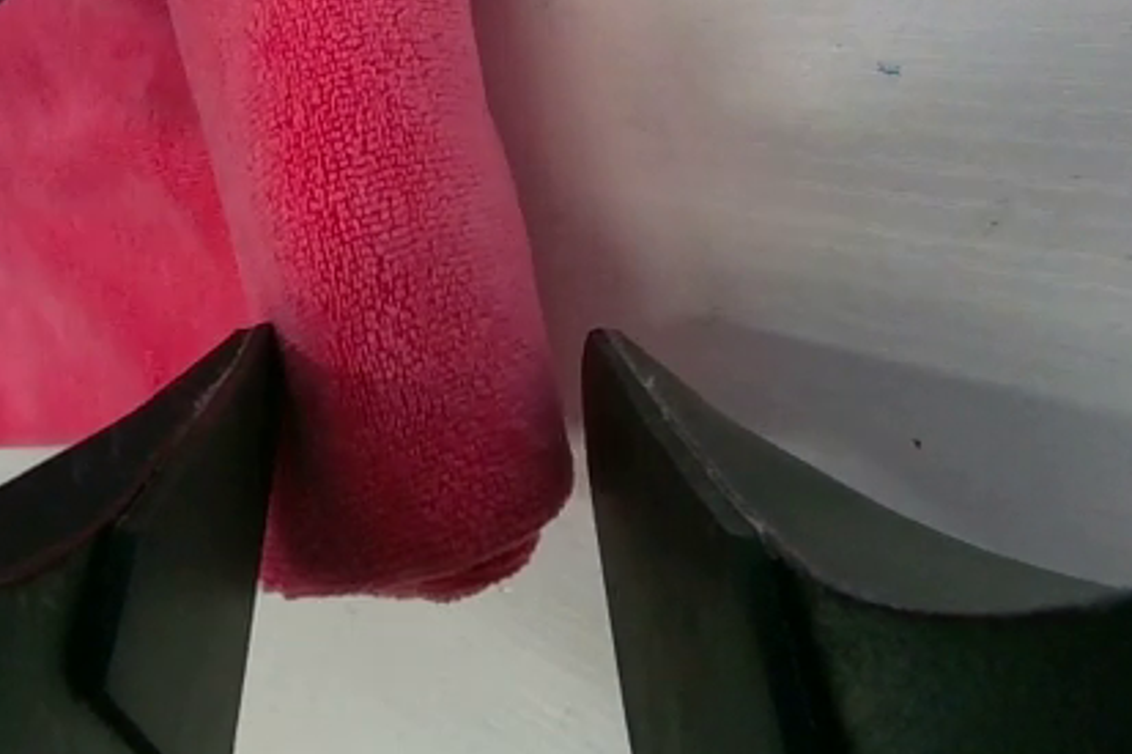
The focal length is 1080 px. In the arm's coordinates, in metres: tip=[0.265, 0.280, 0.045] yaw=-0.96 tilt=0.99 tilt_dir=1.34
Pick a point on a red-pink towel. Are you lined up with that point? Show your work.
Red-pink towel: pixel (217, 127)
Spot straight below the gripper: (428, 355)
Error right in the image ≈ -0.033 m
Error up in the image ≈ 0.029 m
Image right, in the arm's axes = (cos(yaw), sin(yaw)) = (cos(-0.96), sin(-0.96)) = (0.574, -0.819)
Image up, in the arm's axes = (-sin(yaw), cos(yaw)) = (0.819, 0.574)
Move = error right × image right + error up × image up = -0.033 × (0.574, -0.819) + 0.029 × (0.819, 0.574) = (0.005, 0.044) m
Target = tip + move = (0.265, 0.280) + (0.005, 0.044) = (0.270, 0.324) m
Length of the move = √(0.005² + 0.044²) = 0.044 m
Lined up (within 0.02 m)? 0.044 ≥ 0.02, so no
